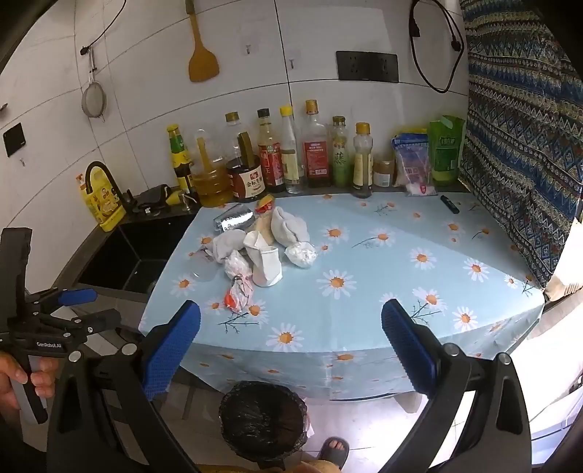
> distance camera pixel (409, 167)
0.539 m.
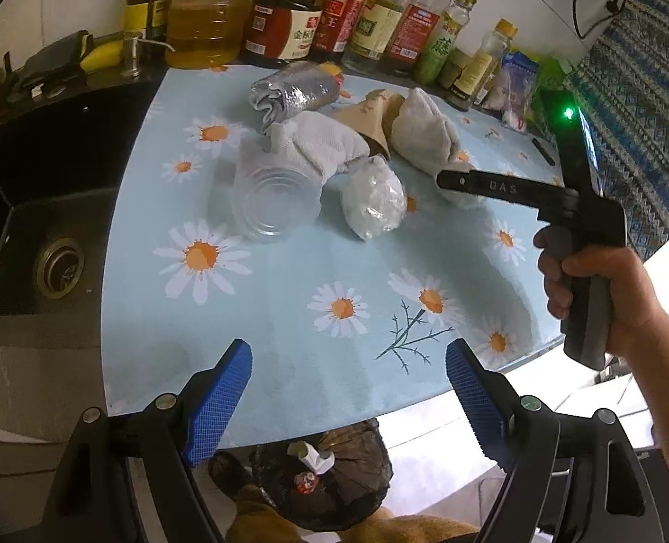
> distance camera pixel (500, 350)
0.220 m.
